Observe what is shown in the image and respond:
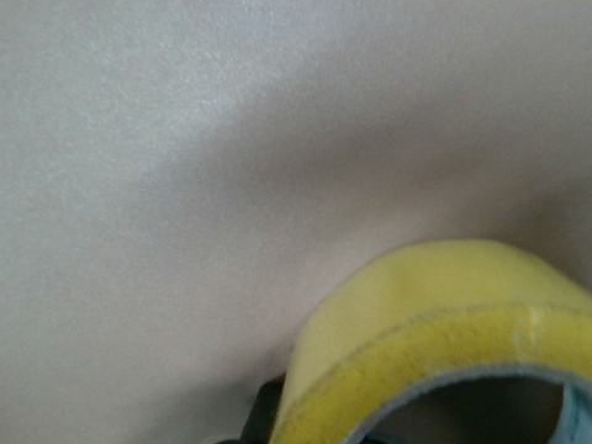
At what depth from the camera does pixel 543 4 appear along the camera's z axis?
4.71 inches

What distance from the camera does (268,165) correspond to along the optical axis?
133 mm

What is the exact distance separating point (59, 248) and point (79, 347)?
1.21 inches

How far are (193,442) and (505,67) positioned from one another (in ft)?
0.476

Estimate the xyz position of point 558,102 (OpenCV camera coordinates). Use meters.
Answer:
(0.071, -0.033, 0.125)

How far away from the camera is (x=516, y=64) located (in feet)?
0.404

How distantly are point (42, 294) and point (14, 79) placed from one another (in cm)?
6.0

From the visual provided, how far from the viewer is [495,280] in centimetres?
10.3

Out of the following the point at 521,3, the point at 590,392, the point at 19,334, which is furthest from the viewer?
the point at 19,334

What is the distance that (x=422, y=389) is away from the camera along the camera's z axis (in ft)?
0.316

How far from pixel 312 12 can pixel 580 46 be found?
72mm

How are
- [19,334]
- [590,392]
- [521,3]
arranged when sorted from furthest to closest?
[19,334]
[521,3]
[590,392]

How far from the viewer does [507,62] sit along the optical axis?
123 millimetres

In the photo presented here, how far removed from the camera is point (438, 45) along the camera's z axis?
12.4 centimetres

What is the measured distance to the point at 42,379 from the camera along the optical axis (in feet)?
0.496

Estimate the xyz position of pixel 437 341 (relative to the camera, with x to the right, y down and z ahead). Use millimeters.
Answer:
(29, 24, 94)

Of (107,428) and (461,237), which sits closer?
(461,237)

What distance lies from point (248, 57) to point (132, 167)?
0.044 metres

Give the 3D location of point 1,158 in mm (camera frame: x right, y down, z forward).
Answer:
(-80, -17, 137)

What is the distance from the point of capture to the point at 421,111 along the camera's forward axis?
5.02 inches

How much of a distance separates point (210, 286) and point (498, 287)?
0.081 m

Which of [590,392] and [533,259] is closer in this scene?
[590,392]
